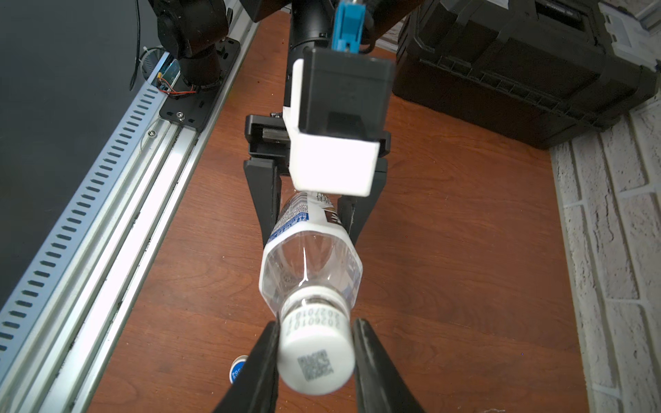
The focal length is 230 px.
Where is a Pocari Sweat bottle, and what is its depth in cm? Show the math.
Location: (311, 273)
Endpoints: (259, 289), (356, 296)
Span in pixels = √((356 − 259)² + (296 − 289)²) = 97 px
Actual span ≈ 4.6 cm
Depth = focal length × actual span ÷ span in pixels = 230 × 4.6 ÷ 97 = 10.9 cm
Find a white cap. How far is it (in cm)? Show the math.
Location: (315, 349)
Endpoints: (279, 340), (352, 340)
Span in pixels = 352 − 279 = 73 px
Actual span ≈ 2.5 cm
Depth = focal length × actual span ÷ span in pixels = 230 × 2.5 ÷ 73 = 7.9 cm
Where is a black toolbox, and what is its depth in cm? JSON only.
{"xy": [517, 66], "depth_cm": 38.4}
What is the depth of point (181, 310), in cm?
30.9
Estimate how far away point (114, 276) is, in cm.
30.7
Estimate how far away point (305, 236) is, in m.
0.112
